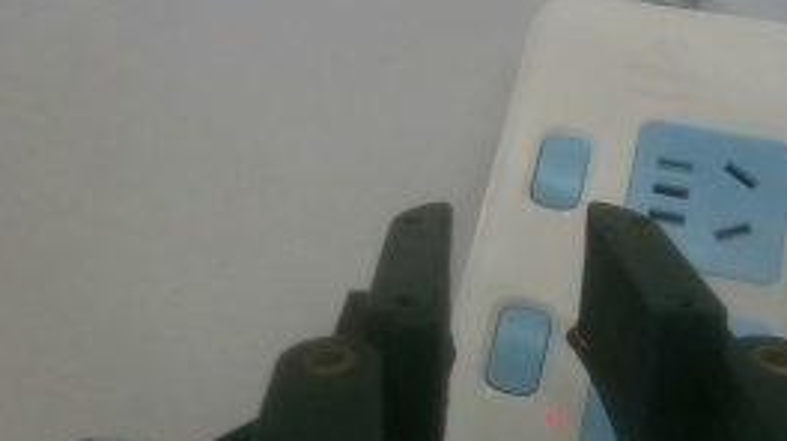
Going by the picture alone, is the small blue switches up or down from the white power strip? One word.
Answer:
down
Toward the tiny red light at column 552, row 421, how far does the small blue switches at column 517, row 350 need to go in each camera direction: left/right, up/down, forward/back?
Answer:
0.7 centimetres right / 1.3 centimetres down / 0.6 centimetres back
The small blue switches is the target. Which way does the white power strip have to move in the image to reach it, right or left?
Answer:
left
